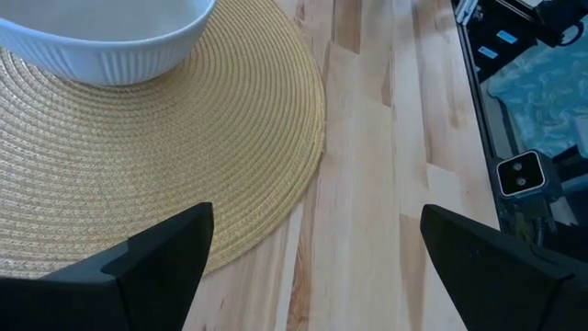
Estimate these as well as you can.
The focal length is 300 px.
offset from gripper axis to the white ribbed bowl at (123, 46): 11 cm left; 6 cm up
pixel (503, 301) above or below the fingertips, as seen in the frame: below
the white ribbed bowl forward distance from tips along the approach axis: 8 cm
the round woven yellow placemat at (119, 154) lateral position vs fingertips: 13 cm left
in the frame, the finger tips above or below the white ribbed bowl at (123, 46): below
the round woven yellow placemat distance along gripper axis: 10 cm
